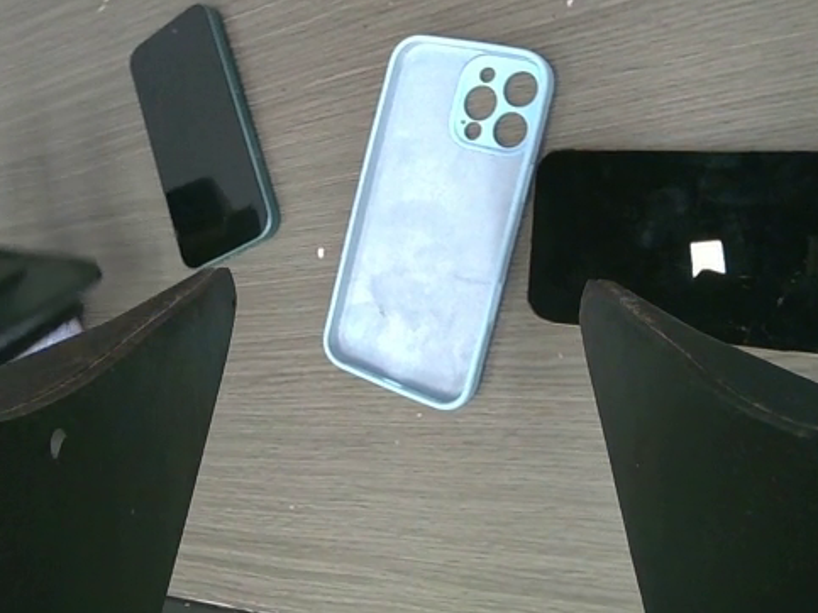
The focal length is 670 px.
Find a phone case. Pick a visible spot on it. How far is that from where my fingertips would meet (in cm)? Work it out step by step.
Where the fingertips would meet: pixel (403, 296), depth ≈ 14.9 cm
Phone case: pixel (441, 190), depth ≈ 31.4 cm
Forward = object depth − fingertip depth = 31.4 − 14.9 = 16.5 cm
Right of the fingertips ≈ 1.5 cm
Down from the fingertips ≈ -3.0 cm
Total distance = √(forward² + right² + down²) = √(16.5² + 1.5² + (-3.0)²) = 16.8 cm
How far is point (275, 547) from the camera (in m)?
0.350
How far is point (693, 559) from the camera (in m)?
0.091
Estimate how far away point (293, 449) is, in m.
0.349
